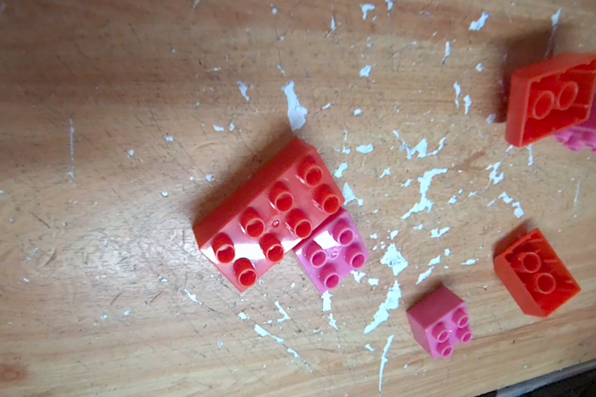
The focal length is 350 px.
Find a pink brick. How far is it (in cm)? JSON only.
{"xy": [438, 318], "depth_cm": 22.4}
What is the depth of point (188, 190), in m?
0.16
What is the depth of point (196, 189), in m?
0.16
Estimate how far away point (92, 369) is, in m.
0.18
